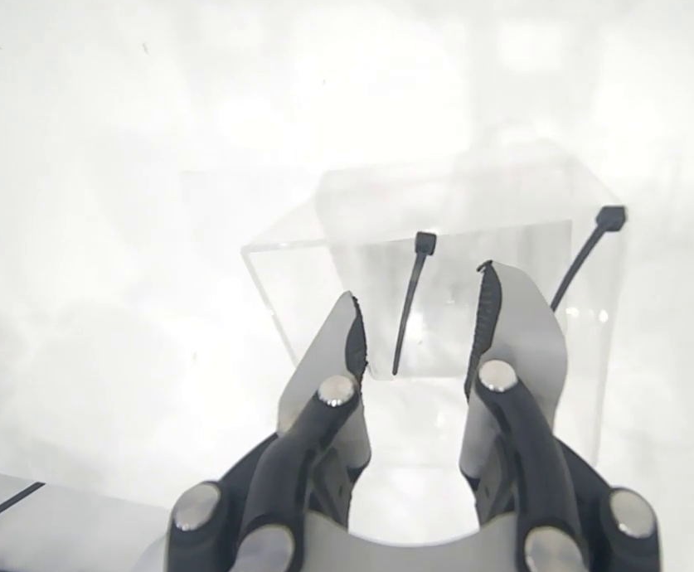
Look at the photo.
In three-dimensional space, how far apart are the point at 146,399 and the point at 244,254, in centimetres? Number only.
14.2
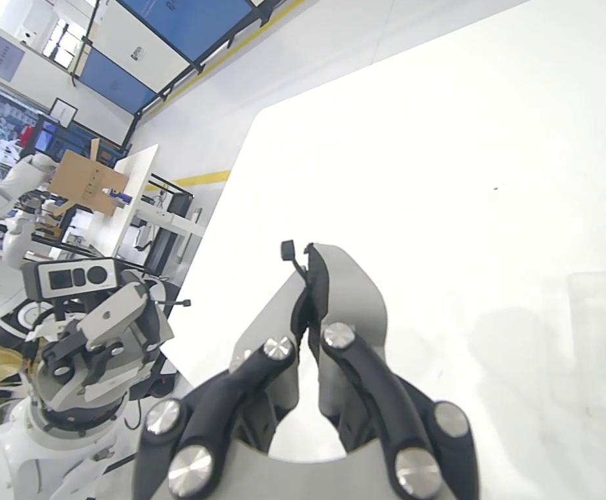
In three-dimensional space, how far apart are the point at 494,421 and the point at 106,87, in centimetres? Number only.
587.1
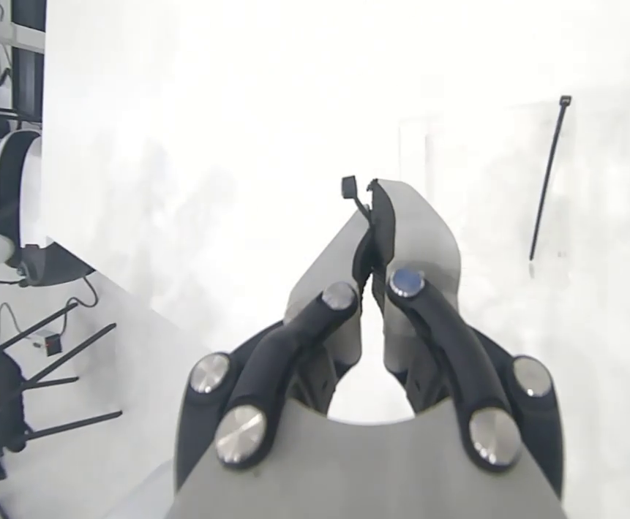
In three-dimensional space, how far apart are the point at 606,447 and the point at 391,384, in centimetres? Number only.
14.6
